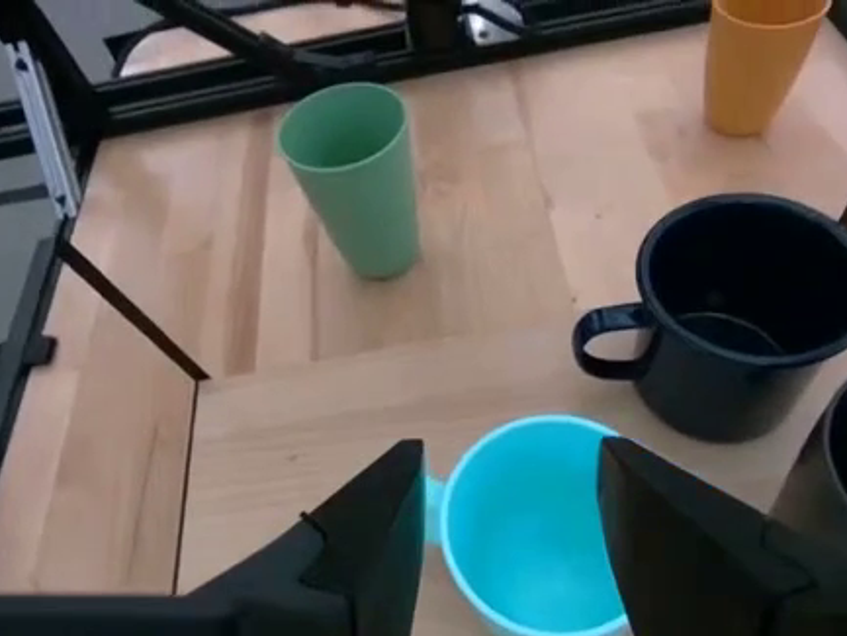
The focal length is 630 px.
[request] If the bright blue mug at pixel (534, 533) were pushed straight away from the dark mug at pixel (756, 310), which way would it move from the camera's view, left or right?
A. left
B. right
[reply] A.
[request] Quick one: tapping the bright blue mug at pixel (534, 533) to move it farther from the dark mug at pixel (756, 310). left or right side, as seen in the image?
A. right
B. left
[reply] A.
